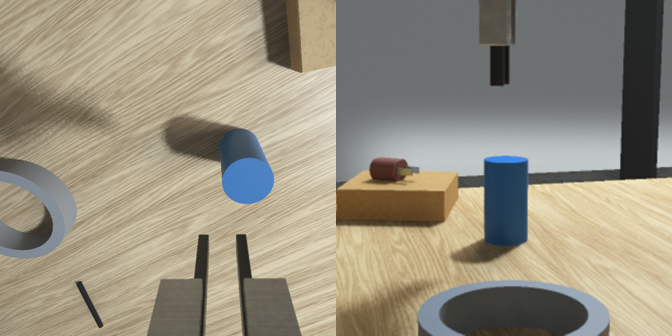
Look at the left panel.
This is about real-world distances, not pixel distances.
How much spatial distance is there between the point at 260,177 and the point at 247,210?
0.321 feet

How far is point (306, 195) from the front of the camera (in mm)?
243

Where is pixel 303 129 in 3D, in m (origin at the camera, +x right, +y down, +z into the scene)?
(0.120, -0.035, 0.217)

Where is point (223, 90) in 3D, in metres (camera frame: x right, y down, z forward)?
(0.047, -0.064, 0.216)

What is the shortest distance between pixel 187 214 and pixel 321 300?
0.677ft

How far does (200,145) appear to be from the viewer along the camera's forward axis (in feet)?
0.79

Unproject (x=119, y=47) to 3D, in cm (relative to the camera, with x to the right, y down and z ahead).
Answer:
(-3.6, -9.4, 21.7)

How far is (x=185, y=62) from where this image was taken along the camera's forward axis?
212mm

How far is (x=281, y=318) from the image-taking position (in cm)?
7.5

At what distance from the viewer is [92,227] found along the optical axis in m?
0.30

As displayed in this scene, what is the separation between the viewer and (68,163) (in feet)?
0.88

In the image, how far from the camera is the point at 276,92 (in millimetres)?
209

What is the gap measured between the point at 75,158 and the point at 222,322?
0.27m

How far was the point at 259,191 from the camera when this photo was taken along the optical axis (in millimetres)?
176

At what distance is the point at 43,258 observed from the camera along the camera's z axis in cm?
32.6
